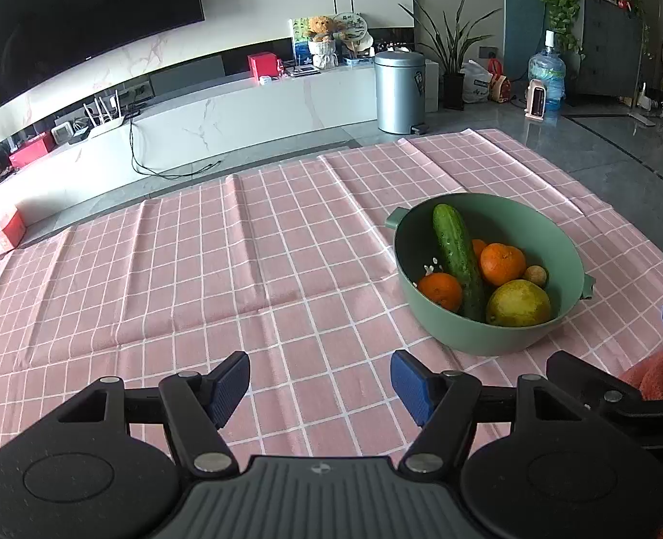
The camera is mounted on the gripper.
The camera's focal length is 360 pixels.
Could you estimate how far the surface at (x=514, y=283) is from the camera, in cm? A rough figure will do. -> About 31 cm.
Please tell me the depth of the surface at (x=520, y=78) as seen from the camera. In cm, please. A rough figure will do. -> About 219 cm.
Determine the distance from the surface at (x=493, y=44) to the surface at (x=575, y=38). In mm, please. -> About 702 mm.
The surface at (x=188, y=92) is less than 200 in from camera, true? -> Yes.
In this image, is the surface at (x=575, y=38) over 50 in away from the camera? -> Yes.
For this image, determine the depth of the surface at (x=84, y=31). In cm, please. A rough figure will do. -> About 112 cm.
